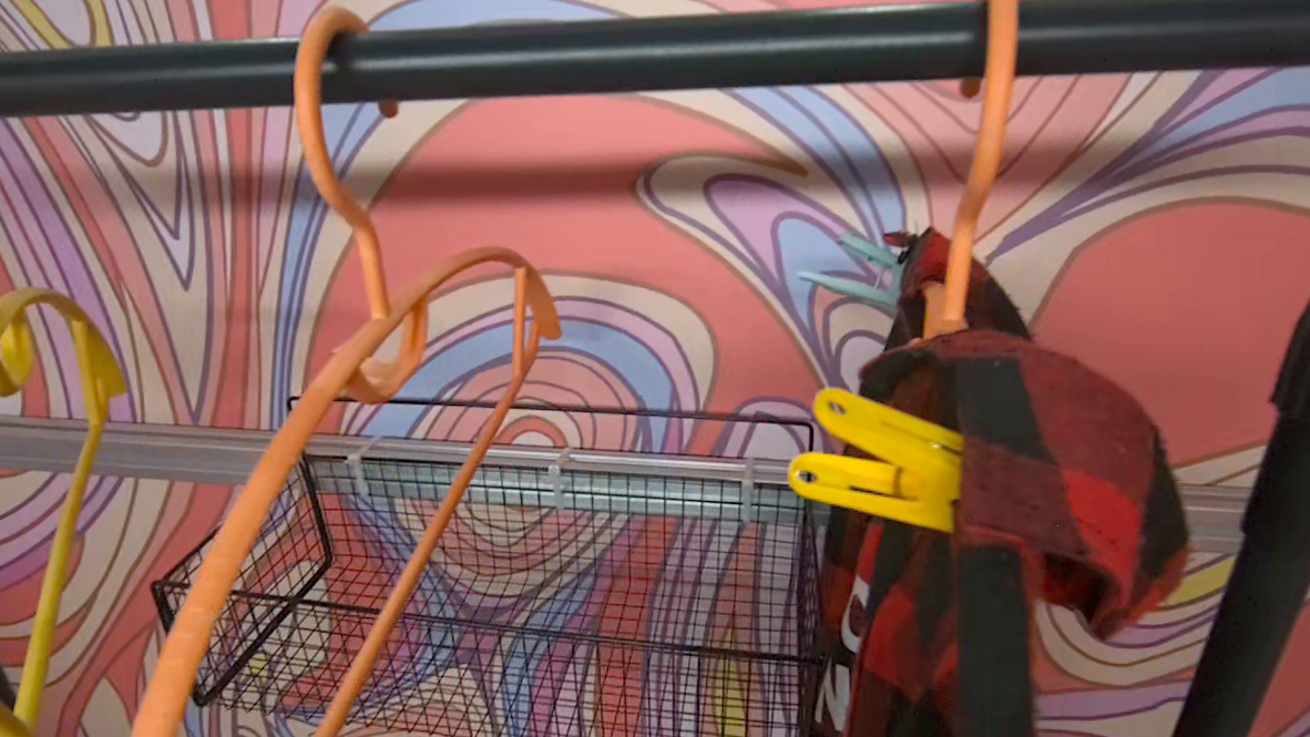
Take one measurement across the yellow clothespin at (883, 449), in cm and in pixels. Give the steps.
Actual size ≈ 2.4 cm
Edges: (868, 513), (894, 409)
Apparent size = √((894 - 868)² + (513 - 409)²) = 107 px
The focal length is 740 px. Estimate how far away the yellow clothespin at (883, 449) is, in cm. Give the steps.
Distance = focal length · actual size / apparent size = 740 · 2.4 / 107 = 16.6 cm
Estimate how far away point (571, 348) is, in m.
0.537
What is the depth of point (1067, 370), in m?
0.181
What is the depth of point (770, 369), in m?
0.521
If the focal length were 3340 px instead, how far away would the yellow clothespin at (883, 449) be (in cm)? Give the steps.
Distance = focal length · actual size / apparent size = 3340 · 2.4 / 107 = 74.9 cm
